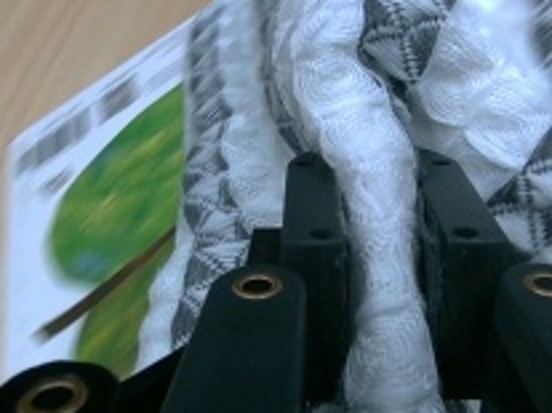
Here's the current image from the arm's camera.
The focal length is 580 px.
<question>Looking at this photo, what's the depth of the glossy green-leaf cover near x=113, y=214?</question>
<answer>27.5cm</answer>
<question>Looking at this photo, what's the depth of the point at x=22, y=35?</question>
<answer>34.5cm</answer>
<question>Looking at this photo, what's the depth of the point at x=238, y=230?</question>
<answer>13.3cm</answer>
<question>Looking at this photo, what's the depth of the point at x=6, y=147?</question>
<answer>30.4cm</answer>
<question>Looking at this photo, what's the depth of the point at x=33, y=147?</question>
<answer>30.2cm</answer>
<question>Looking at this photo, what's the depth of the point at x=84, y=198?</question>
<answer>28.2cm</answer>
